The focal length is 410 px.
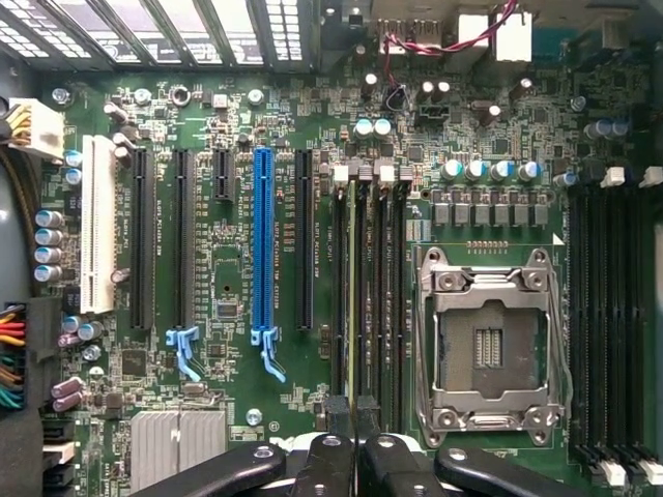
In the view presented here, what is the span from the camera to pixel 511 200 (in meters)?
0.215

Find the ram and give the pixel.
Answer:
[352, 291]

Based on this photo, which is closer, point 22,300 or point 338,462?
point 338,462

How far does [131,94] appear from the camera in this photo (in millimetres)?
211

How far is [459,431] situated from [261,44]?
21.2 cm

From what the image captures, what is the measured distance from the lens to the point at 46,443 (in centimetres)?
20.4

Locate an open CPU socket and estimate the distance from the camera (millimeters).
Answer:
[487,343], 212 millimeters

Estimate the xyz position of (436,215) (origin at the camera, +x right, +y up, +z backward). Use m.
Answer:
(0.054, 0.019, -0.208)

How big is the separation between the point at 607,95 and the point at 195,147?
0.222 metres

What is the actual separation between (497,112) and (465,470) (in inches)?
6.92

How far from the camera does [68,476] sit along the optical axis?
20.2 cm

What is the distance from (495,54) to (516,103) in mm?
39

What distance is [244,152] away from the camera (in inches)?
8.34

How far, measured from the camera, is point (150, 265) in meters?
0.206

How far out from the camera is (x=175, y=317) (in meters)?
0.203

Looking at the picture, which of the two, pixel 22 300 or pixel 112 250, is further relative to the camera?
pixel 112 250

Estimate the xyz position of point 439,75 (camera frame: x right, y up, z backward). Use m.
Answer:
(0.058, 0.094, -0.215)

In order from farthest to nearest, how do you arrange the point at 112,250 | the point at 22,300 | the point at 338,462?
1. the point at 112,250
2. the point at 22,300
3. the point at 338,462

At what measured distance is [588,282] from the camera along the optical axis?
0.214m
